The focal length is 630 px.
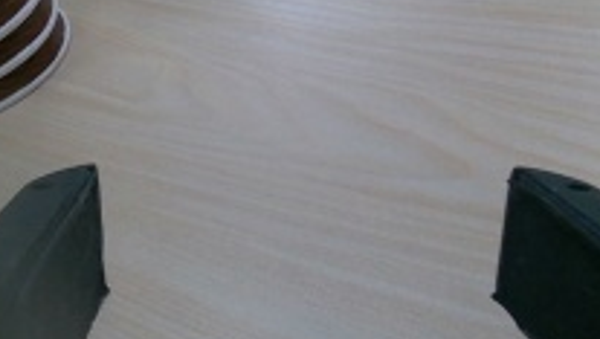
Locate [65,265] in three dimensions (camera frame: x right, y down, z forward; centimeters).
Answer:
(-3.2, 1.3, 8.4)

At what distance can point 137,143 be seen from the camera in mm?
232

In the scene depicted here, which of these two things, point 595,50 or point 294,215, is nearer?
point 294,215

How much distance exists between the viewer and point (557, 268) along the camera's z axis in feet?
0.295

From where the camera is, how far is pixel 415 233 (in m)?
0.192

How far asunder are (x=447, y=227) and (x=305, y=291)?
4.7cm

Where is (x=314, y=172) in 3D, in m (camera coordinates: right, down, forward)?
(0.004, 0.001, 0.212)

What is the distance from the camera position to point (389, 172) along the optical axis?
0.682 feet

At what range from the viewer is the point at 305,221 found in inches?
7.85

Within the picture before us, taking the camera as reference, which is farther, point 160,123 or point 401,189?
point 160,123

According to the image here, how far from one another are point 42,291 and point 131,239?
0.131 metres

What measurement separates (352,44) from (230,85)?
5.1 centimetres

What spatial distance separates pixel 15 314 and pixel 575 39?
0.224 meters

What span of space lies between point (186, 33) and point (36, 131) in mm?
77

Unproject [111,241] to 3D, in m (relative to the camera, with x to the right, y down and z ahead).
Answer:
(-0.062, 0.024, 0.204)

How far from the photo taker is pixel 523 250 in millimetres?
99

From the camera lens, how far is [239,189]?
0.211 metres

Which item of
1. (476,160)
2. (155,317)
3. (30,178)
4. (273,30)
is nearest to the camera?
(155,317)

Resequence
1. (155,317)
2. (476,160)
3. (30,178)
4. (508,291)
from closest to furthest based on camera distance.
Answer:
(508,291), (155,317), (476,160), (30,178)

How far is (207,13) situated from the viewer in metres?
0.280

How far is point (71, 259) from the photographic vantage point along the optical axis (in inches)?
3.37

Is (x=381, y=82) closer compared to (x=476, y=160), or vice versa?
(x=476, y=160)

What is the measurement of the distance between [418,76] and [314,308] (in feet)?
0.330
